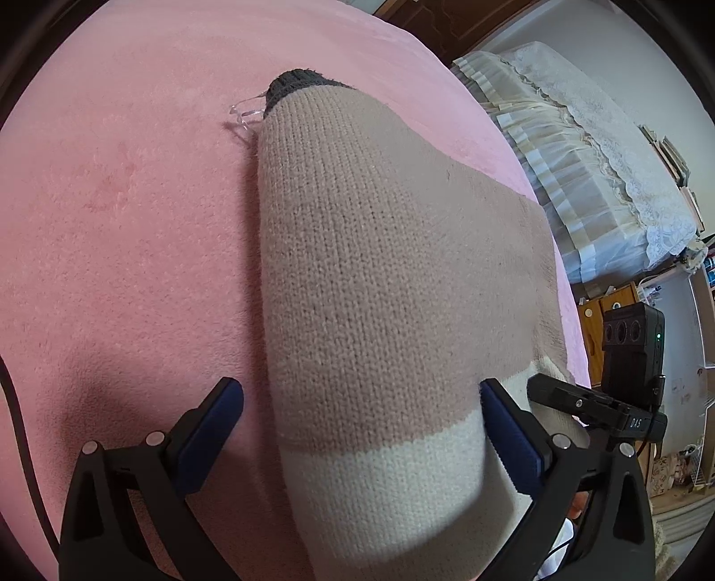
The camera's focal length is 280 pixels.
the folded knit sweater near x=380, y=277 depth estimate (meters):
0.083
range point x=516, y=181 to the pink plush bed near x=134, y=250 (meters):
0.544
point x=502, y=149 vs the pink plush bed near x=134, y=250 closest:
pink plush bed near x=134, y=250
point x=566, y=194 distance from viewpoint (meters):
0.775
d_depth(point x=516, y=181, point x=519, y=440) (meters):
0.342
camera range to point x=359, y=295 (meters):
0.080
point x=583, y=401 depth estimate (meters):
0.122
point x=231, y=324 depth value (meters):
0.094
